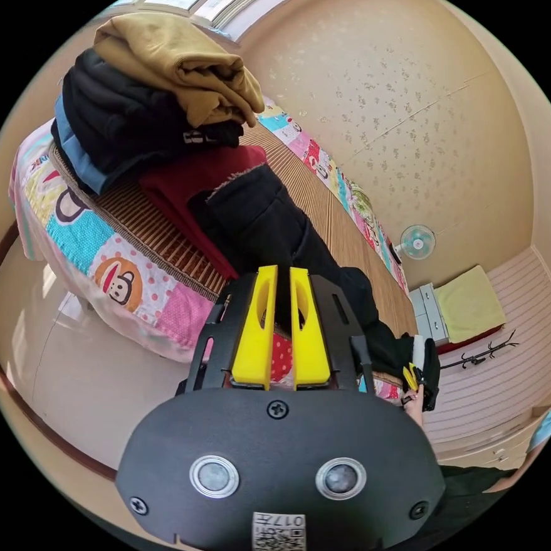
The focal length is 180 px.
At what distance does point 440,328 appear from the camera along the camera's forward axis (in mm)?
1772

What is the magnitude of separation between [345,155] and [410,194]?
88.9 centimetres

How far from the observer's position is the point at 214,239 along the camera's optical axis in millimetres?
256

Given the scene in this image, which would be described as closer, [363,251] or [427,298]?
[363,251]

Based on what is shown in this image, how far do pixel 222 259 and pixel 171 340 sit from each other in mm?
156

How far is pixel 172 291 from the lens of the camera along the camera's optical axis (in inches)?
9.58

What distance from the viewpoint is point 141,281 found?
0.215 m

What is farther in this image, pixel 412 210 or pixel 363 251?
pixel 412 210

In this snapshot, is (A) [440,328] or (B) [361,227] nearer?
(B) [361,227]

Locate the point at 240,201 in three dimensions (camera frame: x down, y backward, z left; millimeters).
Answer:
(-95, -215, 46)

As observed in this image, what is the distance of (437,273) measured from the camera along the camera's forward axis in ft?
6.992

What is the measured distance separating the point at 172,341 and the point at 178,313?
54 millimetres

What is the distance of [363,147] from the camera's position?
135.6 cm

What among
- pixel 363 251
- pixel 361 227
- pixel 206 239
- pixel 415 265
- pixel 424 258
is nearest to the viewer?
pixel 206 239

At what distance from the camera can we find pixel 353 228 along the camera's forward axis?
3.398 ft

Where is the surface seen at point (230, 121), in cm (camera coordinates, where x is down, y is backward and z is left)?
(-30.0, -26.3, 9.3)

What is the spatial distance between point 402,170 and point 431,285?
1979 mm

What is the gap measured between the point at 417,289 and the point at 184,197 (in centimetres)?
336.0

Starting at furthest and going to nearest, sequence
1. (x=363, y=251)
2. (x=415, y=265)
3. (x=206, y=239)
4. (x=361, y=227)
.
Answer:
(x=415, y=265) > (x=361, y=227) > (x=363, y=251) > (x=206, y=239)

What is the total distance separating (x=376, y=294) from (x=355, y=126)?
159.8cm

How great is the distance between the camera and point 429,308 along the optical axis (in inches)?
81.94

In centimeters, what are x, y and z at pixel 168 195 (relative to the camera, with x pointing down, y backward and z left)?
(-12.8, -24.0, 17.5)

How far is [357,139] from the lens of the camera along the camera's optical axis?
4.309ft
